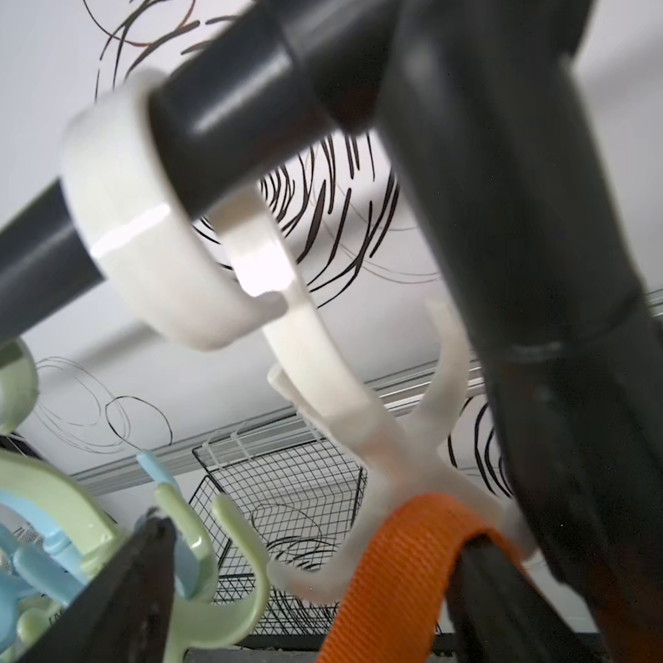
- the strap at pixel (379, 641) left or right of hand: right
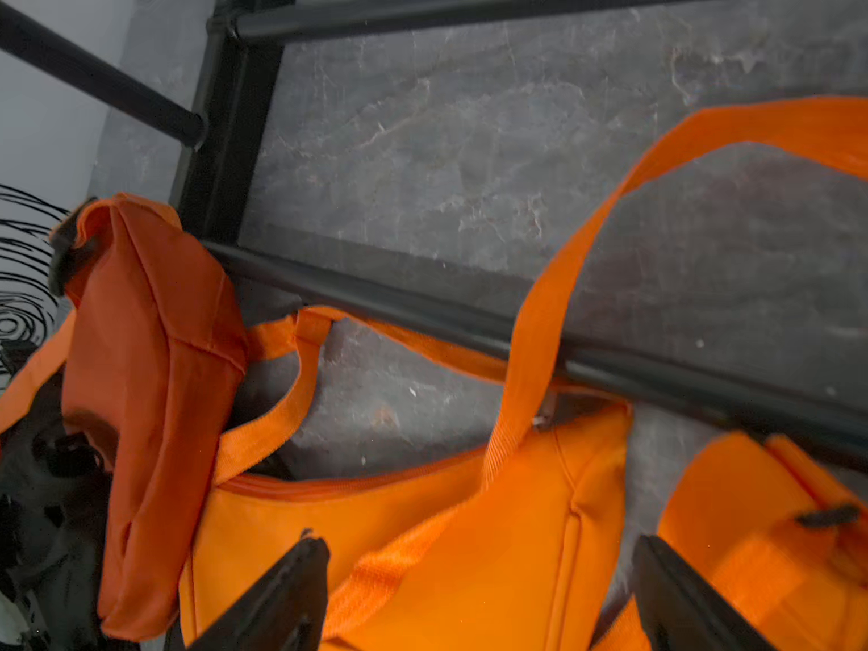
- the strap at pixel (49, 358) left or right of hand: left
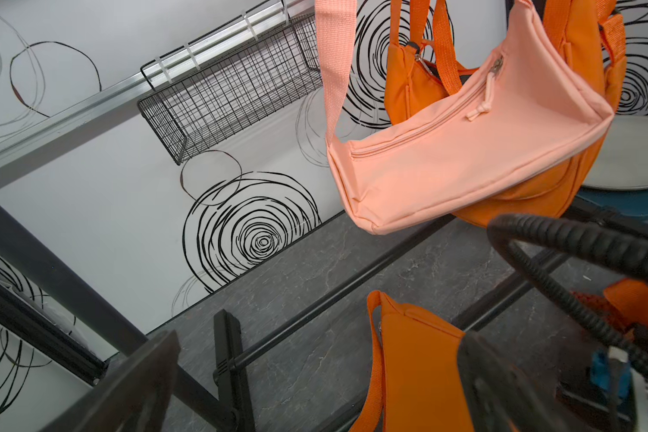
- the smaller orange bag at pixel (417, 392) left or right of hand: right
